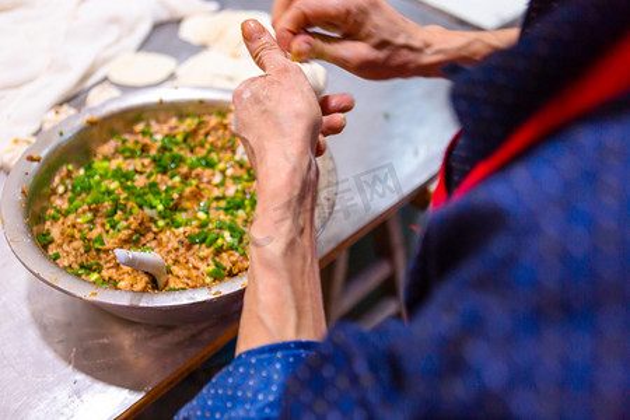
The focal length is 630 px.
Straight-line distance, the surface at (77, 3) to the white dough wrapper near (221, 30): 16.4 cm.
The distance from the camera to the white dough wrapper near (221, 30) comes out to 73.7 cm.
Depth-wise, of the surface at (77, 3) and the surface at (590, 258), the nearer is the surface at (590, 258).
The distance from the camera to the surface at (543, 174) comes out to 25.5 cm.
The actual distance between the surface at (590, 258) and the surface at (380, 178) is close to 36.8 cm.
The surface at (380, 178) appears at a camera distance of 60.9 cm.
